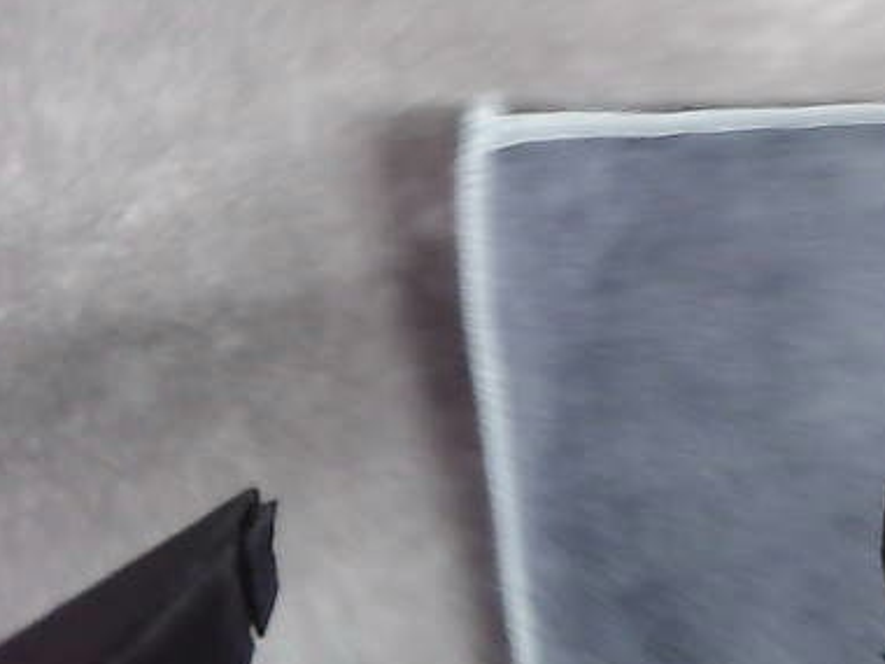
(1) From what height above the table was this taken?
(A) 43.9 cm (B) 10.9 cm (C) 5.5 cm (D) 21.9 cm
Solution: (D)
